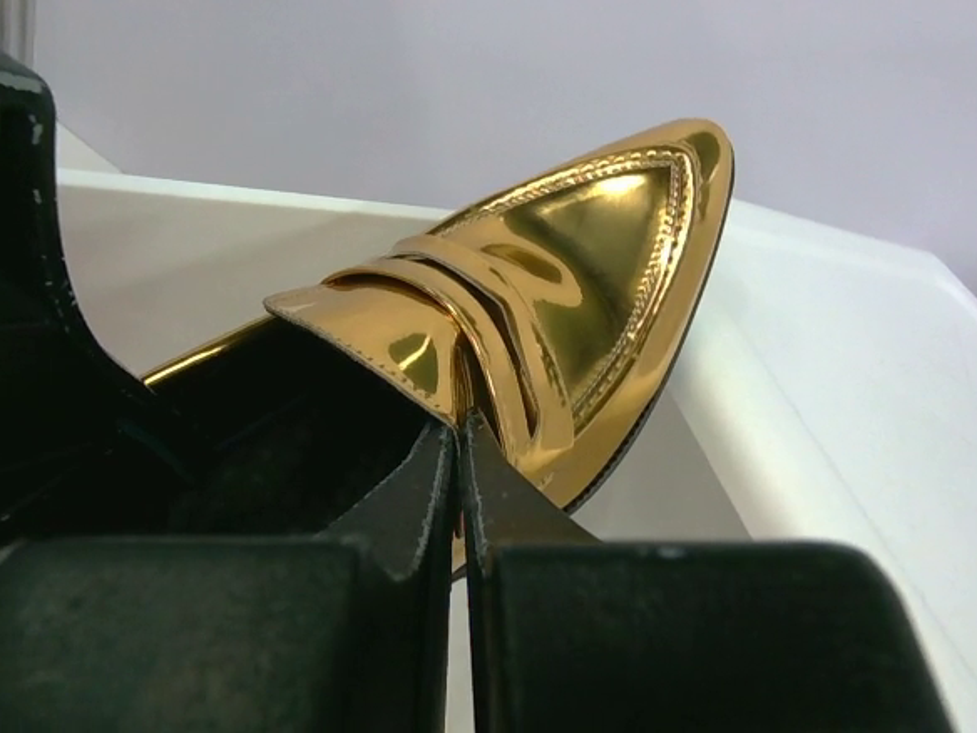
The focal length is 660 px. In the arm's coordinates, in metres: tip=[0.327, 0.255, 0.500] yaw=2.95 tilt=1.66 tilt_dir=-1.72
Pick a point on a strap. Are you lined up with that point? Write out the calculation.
Strap: at (504, 360)
Going straight down, the gripper lands at: (455, 424)
Error right in the picture ≈ 0.003 m
Error up in the picture ≈ 0.006 m
Picture right, in the arm's axes = (cos(yaw), sin(yaw)) = (cos(2.95), sin(2.95)) = (-0.982, 0.190)
Picture up, in the arm's axes = (-sin(yaw), cos(yaw)) = (-0.190, -0.982)
Move = error right × picture right + error up × picture up = 0.003 × (-0.982, 0.190) + 0.006 × (-0.190, -0.982) = (-0.004, -0.005) m
Goal = tip + move = (0.327, 0.255) + (-0.004, -0.005) = (0.323, 0.250) m
Length of the move = √((-0.004)² + (-0.005)²) = 0.006 m
Lined up (within 0.02 m)? 0.006 < 0.02, so yes
